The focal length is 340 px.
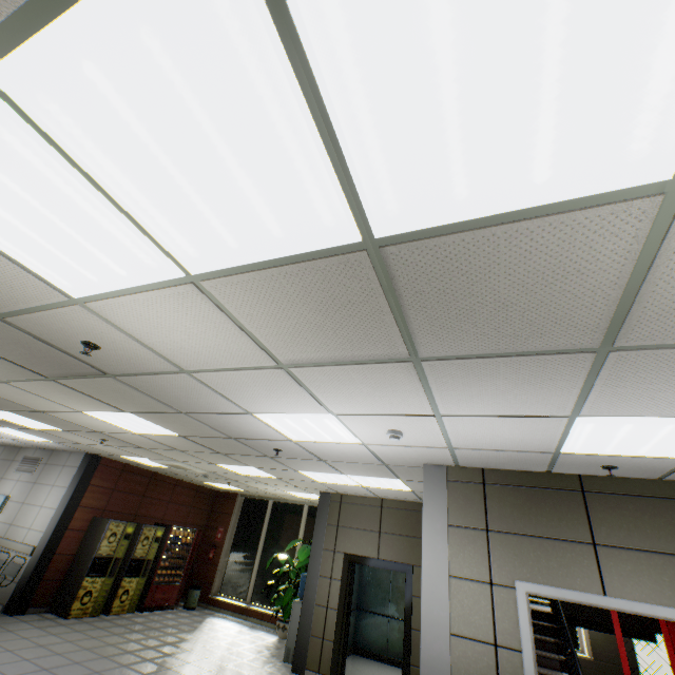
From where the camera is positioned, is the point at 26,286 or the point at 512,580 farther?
the point at 512,580

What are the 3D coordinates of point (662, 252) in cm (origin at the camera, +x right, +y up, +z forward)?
(121, 31, 125)

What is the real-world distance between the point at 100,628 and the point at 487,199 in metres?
10.5

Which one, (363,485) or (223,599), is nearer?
(363,485)

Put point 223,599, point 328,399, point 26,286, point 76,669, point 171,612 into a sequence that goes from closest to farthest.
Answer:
point 26,286 → point 328,399 → point 76,669 → point 171,612 → point 223,599

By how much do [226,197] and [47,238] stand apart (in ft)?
3.59

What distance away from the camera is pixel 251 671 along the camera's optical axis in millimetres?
6312

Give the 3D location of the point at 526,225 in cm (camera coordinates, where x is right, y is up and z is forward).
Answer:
(69, 41, 124)

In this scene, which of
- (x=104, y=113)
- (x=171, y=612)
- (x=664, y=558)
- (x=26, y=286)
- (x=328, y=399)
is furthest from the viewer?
(x=171, y=612)

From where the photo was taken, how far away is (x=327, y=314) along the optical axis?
1.91 meters

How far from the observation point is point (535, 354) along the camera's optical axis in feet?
6.40

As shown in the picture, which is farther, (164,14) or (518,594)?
(518,594)

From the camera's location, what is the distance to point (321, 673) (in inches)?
254

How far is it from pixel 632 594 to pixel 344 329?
386 centimetres

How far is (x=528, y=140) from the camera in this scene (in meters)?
1.00

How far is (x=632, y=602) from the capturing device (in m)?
3.11

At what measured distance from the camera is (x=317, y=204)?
4.25 feet

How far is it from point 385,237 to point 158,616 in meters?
11.6

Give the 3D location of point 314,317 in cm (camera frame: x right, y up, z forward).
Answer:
(-13, 11, 196)

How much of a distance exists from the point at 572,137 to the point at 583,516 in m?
4.11

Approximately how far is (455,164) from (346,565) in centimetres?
822

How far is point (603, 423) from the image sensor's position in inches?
102

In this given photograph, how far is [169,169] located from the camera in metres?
1.26
